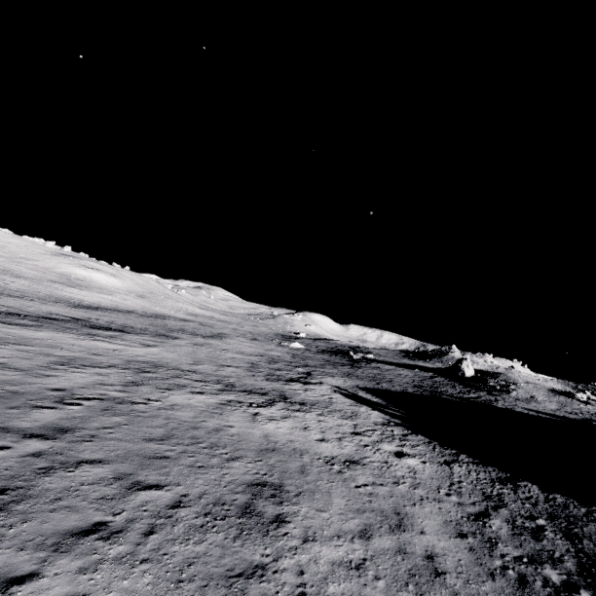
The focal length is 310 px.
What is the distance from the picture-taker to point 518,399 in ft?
145

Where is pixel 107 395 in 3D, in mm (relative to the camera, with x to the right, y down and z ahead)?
(-10041, 5224, 16355)

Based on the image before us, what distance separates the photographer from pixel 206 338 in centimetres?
4930

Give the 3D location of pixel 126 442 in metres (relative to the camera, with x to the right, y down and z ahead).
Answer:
(-6.80, 5.77, 12.26)

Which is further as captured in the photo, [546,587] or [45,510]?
[546,587]

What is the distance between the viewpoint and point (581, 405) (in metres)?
43.9

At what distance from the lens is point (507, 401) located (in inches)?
1638

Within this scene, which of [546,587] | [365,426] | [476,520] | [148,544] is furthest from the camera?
[365,426]

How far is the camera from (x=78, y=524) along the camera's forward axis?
7812 millimetres

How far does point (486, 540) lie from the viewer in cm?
1197

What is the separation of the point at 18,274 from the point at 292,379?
58086 millimetres

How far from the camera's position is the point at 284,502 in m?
11.1

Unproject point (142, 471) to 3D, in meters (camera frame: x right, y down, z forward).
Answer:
(-5.35, 6.03, 10.67)

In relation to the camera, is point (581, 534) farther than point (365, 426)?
No

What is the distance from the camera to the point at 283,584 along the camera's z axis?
25.1 feet

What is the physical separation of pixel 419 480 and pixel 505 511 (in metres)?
3.83

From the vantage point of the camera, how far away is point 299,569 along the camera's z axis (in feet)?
27.1

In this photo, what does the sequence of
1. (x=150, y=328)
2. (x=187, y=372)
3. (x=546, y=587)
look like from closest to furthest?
(x=546, y=587)
(x=187, y=372)
(x=150, y=328)

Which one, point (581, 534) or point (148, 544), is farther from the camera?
point (581, 534)

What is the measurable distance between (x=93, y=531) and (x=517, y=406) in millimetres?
46083

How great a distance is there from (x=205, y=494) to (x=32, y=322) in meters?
28.0

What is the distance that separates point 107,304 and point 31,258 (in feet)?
105

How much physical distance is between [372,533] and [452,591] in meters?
2.60
